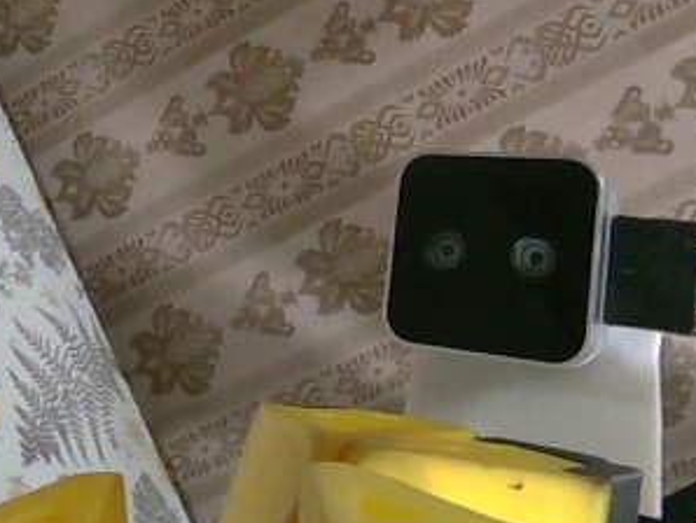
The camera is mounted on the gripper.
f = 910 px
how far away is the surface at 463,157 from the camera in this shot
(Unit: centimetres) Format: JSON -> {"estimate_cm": 19.7}
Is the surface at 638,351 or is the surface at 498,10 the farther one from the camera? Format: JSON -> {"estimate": "surface at 498,10"}
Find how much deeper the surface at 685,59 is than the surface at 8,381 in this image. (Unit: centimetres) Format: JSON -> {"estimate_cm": 14.0}
